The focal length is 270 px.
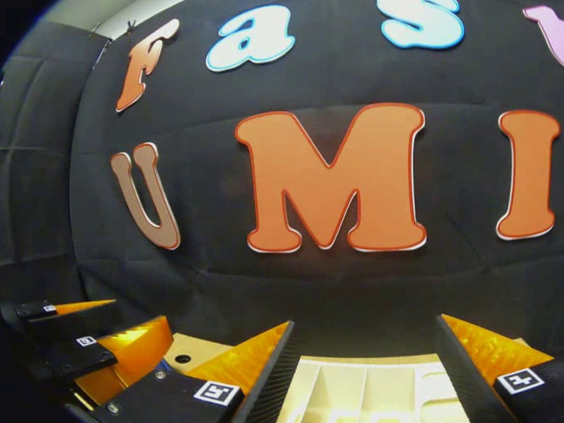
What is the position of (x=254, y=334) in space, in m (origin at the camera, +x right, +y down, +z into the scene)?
(-0.098, 0.389, 0.691)

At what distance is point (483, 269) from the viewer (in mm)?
423

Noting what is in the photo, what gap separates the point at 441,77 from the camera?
0.39 m

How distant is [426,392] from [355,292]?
291 millimetres

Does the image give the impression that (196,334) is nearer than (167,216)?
No

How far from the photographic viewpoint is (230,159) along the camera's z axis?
54.4 cm

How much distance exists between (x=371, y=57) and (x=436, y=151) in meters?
0.26

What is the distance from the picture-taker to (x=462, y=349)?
0.265ft

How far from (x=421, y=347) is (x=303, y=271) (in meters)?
0.40

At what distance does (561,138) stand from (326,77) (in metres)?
0.53

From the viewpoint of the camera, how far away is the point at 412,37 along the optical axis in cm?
40.0

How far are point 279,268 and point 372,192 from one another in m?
0.27

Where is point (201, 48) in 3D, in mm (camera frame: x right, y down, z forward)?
(-253, -477, 574)

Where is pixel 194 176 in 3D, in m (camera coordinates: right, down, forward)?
(-0.201, -0.085, 0.581)

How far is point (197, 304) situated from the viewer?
2.292 feet

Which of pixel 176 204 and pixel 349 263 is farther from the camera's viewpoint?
pixel 176 204

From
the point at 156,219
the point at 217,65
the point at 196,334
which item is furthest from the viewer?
the point at 196,334

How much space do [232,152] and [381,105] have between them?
0.31 meters

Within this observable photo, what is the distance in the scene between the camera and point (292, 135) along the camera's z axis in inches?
19.11

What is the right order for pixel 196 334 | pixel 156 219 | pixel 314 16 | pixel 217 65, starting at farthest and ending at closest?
1. pixel 196 334
2. pixel 156 219
3. pixel 217 65
4. pixel 314 16

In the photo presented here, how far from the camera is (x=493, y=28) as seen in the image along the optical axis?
12.85 inches

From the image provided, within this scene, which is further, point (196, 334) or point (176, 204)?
point (196, 334)

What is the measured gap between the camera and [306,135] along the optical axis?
47.7 cm
